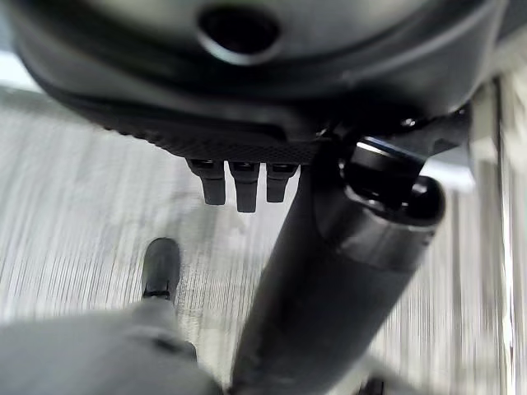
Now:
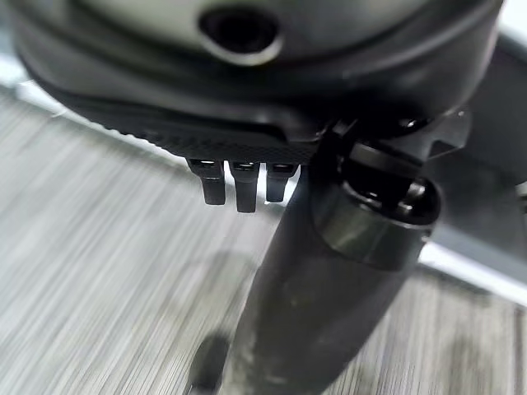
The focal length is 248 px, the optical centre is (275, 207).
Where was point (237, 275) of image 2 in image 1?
[211, 215]
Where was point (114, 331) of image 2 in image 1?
[107, 293]
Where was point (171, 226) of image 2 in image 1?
[127, 184]
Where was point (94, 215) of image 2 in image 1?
[37, 191]
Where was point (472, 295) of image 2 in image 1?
hidden
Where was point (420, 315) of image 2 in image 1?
hidden
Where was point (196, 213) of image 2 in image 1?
[149, 164]
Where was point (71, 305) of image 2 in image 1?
[54, 283]
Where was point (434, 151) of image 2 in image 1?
on the gripper
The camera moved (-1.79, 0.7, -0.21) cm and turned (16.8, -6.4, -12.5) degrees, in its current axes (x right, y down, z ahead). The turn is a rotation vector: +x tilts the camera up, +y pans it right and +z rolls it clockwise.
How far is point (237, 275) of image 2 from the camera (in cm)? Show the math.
In image 1: (211, 215)
Lens distortion: small
Corrected for the turn = (211, 215) rotated by (-16.8, 6.4, 12.5) degrees = (229, 277)
Parallax in x = 229 − 237 = -8 px, too small to triangulate
Estimated depth ≈ 58.4 cm
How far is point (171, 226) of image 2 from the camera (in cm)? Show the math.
In image 1: (127, 184)
Lens distortion: small
Corrected for the turn = (127, 184) rotated by (-16.8, 6.4, 12.5) degrees = (163, 229)
Parallax in x = 163 − 171 = -8 px, too small to triangulate
Estimated depth ≈ 59.0 cm
